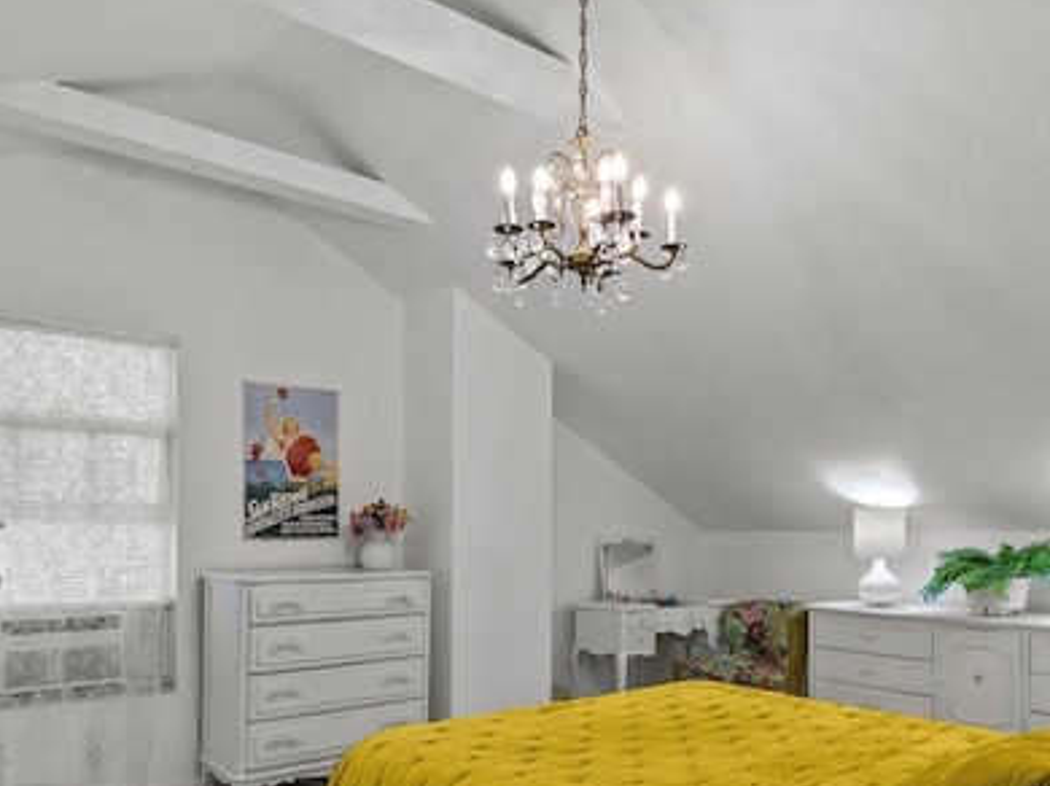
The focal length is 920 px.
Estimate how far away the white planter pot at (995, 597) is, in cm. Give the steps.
Opposite edges: (967, 604), (1031, 585)
True span: about 32.4 cm
Apparent span = sqrt((1031 - 967)^2 + (604 - 585)^2) = 67 px
Depth = focal length * true span / apparent span = 920 * 32.4 / 67 = 444.9 cm
